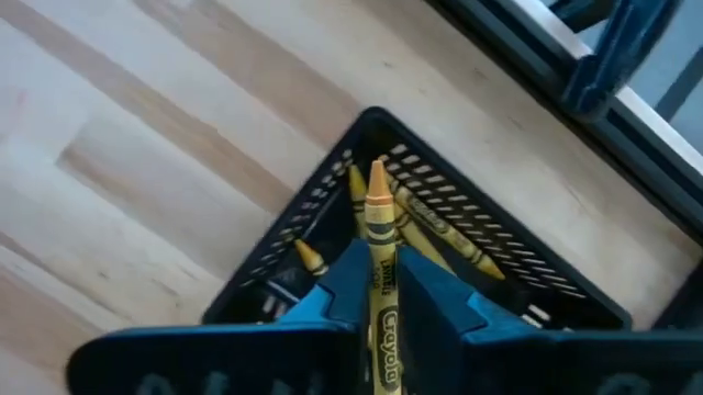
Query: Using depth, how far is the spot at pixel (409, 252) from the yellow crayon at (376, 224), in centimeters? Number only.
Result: 1.2
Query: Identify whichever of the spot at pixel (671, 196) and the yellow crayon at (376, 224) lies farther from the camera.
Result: spot at pixel (671, 196)
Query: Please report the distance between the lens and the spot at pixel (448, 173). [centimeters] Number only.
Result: 14.7
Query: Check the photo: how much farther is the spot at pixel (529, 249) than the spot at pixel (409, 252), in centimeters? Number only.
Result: 6.1
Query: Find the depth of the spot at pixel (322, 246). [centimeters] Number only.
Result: 19.0
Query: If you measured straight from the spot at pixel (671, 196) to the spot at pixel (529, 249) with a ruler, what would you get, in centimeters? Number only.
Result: 11.9
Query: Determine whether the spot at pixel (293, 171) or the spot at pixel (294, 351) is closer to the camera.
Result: spot at pixel (294, 351)
